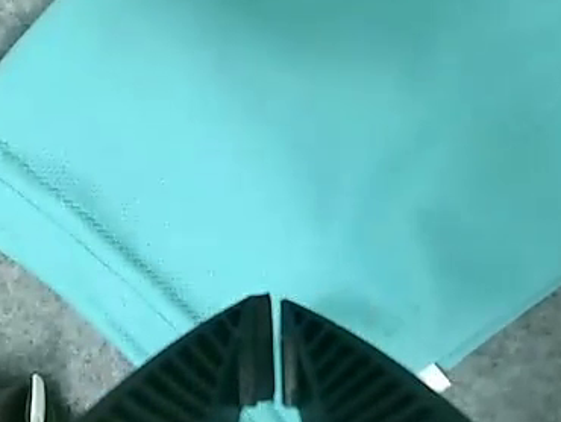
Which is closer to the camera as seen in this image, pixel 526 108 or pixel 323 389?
pixel 323 389

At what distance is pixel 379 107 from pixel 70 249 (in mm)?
99

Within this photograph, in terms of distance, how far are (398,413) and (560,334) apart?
125mm

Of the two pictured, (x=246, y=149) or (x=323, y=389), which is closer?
(x=323, y=389)

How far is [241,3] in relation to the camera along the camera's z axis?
0.582 ft

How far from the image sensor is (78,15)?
0.600ft

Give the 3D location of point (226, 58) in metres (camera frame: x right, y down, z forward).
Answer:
(-0.014, -0.041, 0.182)

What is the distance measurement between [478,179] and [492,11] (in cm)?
4.5

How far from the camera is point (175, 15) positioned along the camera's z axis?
180 mm

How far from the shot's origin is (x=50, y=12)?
18.3 cm

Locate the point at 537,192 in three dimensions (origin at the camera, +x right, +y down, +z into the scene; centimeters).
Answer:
(7.1, -0.5, 18.7)

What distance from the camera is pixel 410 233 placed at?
0.194 meters

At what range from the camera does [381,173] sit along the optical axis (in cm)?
18.9

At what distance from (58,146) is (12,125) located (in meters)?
0.013

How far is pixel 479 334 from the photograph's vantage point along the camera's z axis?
20.3 centimetres

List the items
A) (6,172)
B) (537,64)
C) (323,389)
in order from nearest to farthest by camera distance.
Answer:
(323,389) → (537,64) → (6,172)

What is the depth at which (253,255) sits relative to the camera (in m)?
0.200
